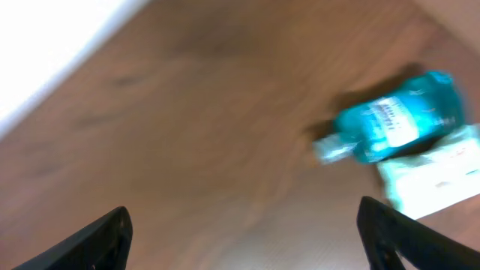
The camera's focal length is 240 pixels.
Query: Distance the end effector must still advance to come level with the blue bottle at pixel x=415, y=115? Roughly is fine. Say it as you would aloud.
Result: twenty-two centimetres
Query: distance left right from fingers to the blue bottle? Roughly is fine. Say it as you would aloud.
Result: right by twenty-three centimetres
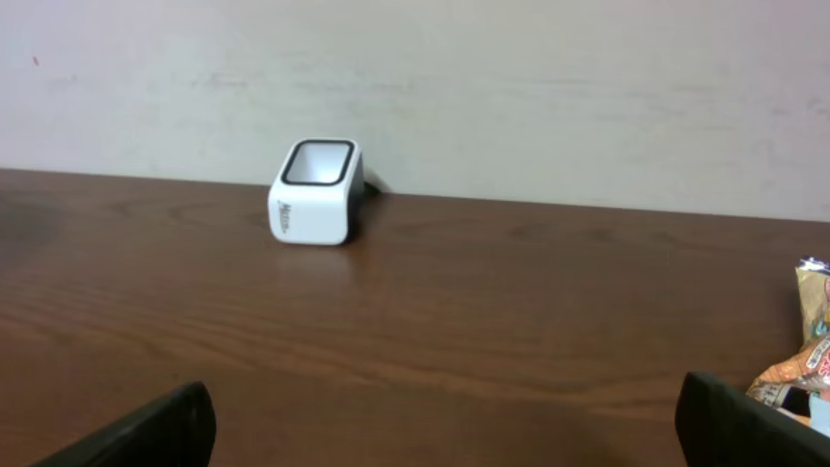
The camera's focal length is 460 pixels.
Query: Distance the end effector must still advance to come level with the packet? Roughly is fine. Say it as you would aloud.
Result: fifteen centimetres
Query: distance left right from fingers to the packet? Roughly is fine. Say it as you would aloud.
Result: right by twenty-four centimetres
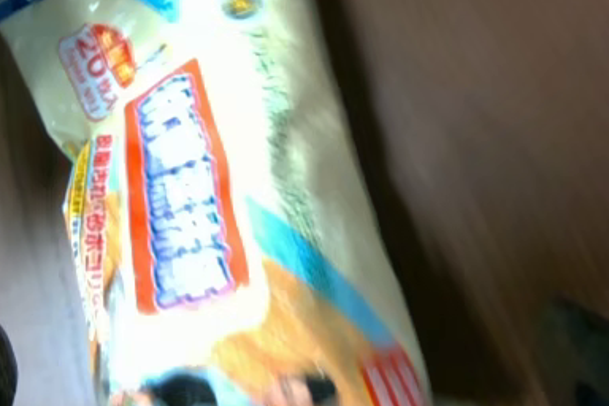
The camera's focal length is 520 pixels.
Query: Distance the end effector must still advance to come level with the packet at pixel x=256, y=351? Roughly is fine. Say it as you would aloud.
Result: four centimetres
